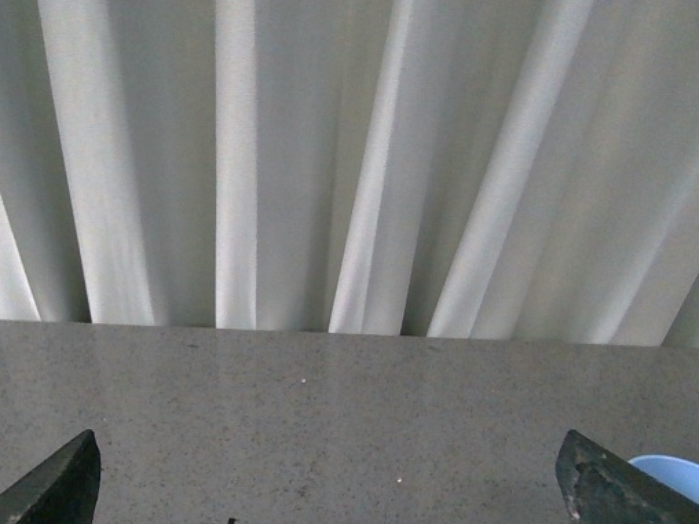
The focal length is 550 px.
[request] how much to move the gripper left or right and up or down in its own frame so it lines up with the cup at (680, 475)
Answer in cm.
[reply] Right by 24.5 centimeters, down by 17.5 centimeters.
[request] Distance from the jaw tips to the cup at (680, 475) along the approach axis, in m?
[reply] About 0.171 meters.
